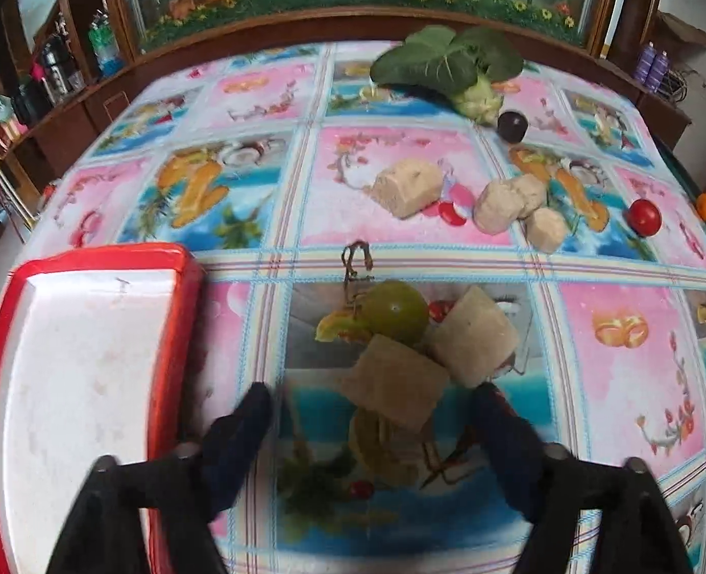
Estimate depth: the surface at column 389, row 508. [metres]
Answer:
0.099 m
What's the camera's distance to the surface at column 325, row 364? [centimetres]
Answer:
13.2 cm
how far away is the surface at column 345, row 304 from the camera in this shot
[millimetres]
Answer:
147 mm
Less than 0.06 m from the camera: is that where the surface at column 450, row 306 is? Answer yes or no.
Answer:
no
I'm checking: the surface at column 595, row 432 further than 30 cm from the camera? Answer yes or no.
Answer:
no
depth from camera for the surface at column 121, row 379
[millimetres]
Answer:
126 mm
